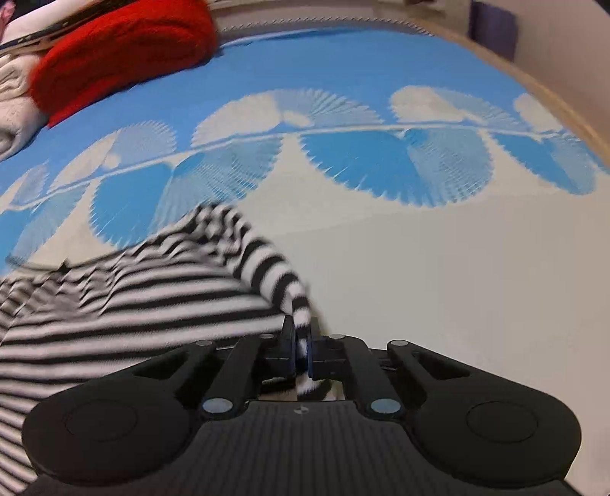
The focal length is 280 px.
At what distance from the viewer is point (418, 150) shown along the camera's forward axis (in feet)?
1.039

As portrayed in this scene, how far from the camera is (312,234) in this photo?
246 mm

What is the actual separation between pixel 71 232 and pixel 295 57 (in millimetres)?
579

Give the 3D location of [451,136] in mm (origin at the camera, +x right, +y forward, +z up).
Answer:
(208, 337, 169)

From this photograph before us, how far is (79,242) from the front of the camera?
267 millimetres

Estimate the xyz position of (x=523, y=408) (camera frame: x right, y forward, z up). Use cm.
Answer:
(5.2, 4.5, -3.6)

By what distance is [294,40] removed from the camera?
25.62 inches

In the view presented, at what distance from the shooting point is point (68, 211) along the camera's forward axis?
11.94 inches

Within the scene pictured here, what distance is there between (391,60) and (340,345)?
67.6 centimetres

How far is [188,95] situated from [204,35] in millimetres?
256

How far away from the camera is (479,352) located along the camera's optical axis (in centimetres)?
17.5

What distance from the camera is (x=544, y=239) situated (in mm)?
231

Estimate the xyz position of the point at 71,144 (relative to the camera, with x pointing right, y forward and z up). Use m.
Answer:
(-0.500, 0.433, 0.244)

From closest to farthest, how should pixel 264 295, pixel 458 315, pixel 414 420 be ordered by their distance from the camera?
pixel 414 420, pixel 264 295, pixel 458 315

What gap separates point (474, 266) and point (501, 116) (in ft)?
1.234

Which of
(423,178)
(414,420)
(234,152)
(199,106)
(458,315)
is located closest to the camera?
(414,420)

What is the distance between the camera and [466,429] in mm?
44

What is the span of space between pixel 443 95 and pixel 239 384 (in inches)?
21.84

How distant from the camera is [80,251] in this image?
0.844 feet

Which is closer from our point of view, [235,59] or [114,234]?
[114,234]

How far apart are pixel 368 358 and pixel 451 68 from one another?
73.7 cm

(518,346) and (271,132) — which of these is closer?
(518,346)

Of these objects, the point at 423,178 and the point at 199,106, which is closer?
the point at 423,178
